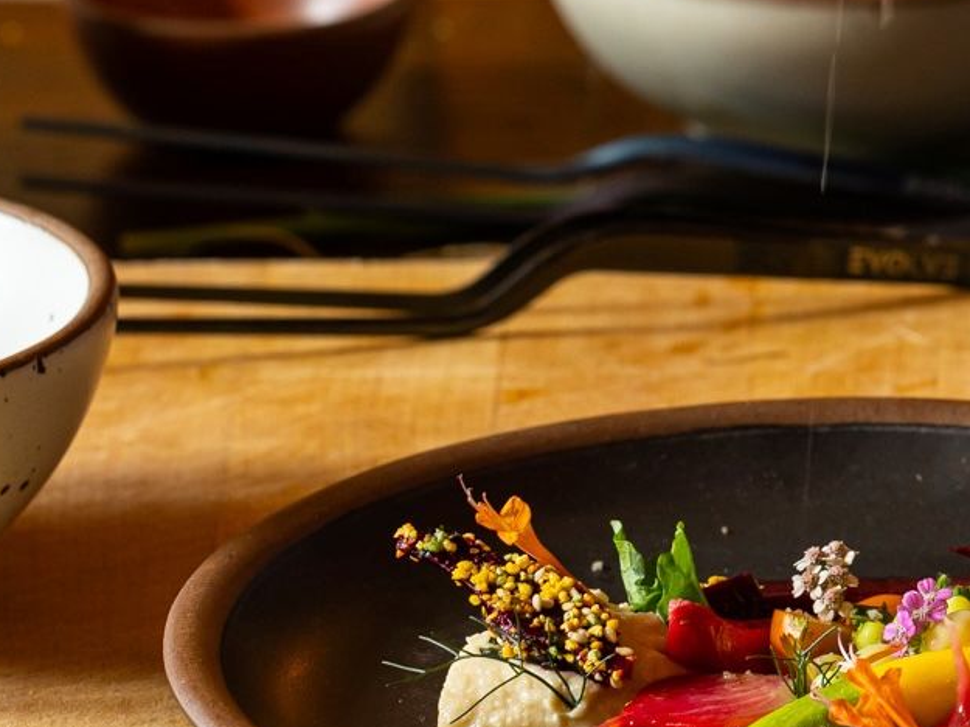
> What distance separates the small brown wooden bowl at x=244, y=28 from the metal utensil at x=567, y=261? Tell me briefly.
Around 165 millimetres.
> How much distance separates the camera from the small brown wooden bowl at x=244, y=28? Answer in a sentence.
That's 1133 millimetres.
